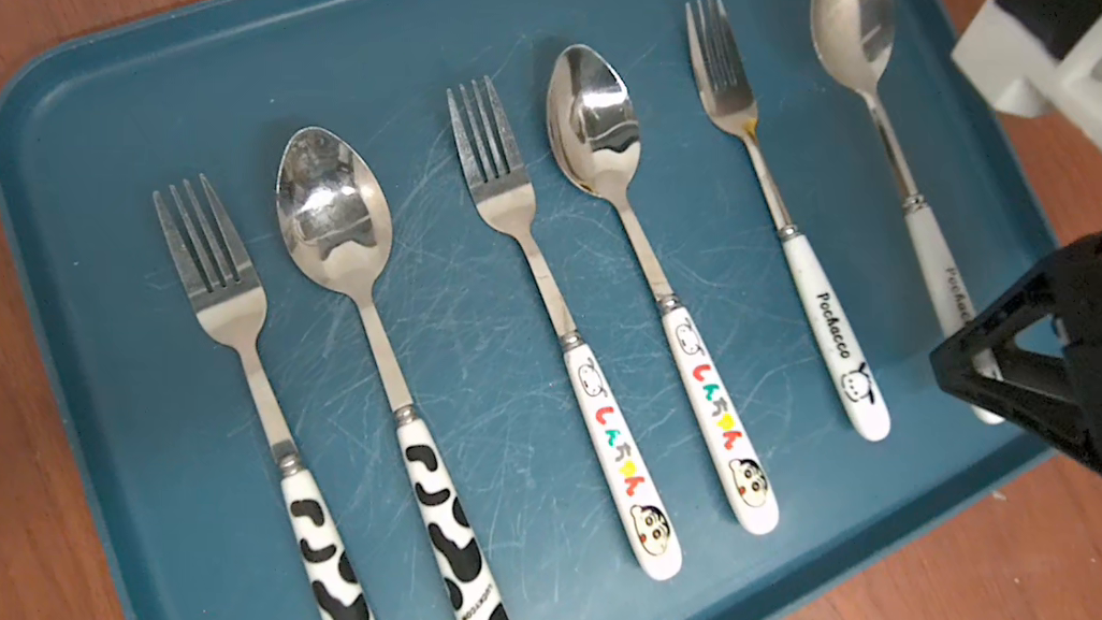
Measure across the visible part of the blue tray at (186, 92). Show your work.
True span ≈ 37.7 cm
Opposite edges: (87, 488), (1028, 188)
Span in pixels = sqrt((1028 - 87)^2 + (488 - 188)^2) = 988 px
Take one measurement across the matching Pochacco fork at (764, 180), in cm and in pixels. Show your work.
True span ≈ 17.7 cm
Opposite edges: (692, 3), (869, 439)
Span in pixels = sqrt((869 - 692)^2 + (439 - 3)^2) = 471 px
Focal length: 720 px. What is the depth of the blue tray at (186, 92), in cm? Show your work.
Depth = focal length * true span / span in pixels = 720 * 37.7 / 988 = 27.5 cm
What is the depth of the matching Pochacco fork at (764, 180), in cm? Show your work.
Depth = focal length * true span / span in pixels = 720 * 17.7 / 471 = 27.1 cm
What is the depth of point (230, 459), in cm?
24.0
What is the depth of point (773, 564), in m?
0.27
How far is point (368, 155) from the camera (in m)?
0.27
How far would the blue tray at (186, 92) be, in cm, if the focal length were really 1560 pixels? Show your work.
Depth = focal length * true span / span in pixels = 1560 * 37.7 / 988 = 59.5 cm
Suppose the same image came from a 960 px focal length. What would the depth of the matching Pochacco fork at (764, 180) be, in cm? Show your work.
Depth = focal length * true span / span in pixels = 960 * 17.7 / 471 = 36.1 cm
